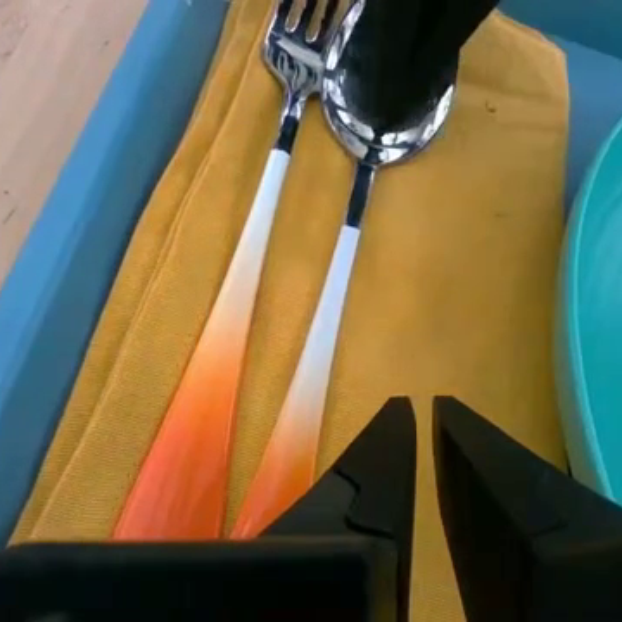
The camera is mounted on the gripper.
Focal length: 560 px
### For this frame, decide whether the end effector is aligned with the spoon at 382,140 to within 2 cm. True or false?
false

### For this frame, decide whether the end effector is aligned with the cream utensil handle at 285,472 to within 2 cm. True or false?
false

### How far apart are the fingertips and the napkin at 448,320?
about 4.7 cm

